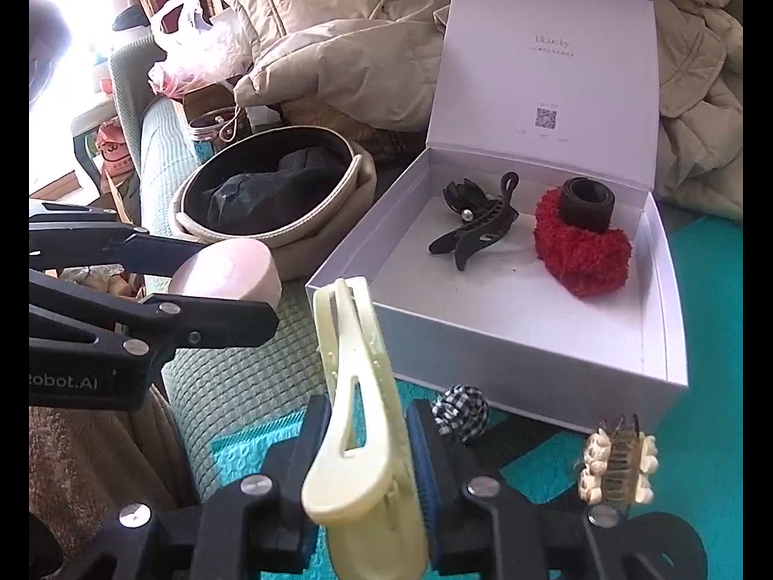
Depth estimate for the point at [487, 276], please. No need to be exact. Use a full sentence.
Along the camera's viewing axis, the point at [487, 276] is 0.32 m out.
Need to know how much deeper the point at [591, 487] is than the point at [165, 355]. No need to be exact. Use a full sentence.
Seen from the camera, the point at [591, 487] lies further off than the point at [165, 355] by about 0.05 m.
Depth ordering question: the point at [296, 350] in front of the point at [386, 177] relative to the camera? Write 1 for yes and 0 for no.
1
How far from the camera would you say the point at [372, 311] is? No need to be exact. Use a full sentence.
From the look of it, the point at [372, 311] is 0.14 m from the camera.
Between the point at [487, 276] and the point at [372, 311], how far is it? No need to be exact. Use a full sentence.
The point at [372, 311] and the point at [487, 276] sit about 0.20 m from each other.
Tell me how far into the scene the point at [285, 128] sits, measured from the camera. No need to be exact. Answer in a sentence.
The distance between the camera and the point at [285, 128] comes out to 0.43 m.
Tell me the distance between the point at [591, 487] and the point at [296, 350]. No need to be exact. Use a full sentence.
As the crow flies, the point at [591, 487] to the point at [296, 350] is 0.21 m.
